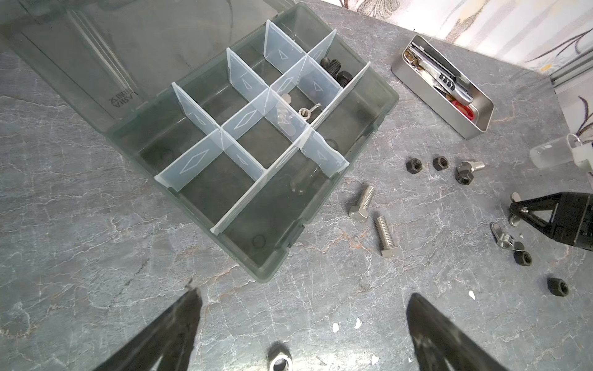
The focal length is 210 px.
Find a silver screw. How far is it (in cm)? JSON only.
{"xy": [359, 210], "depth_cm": 26.4}
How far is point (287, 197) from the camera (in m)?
0.27
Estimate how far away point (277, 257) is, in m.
0.21
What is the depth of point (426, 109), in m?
0.39
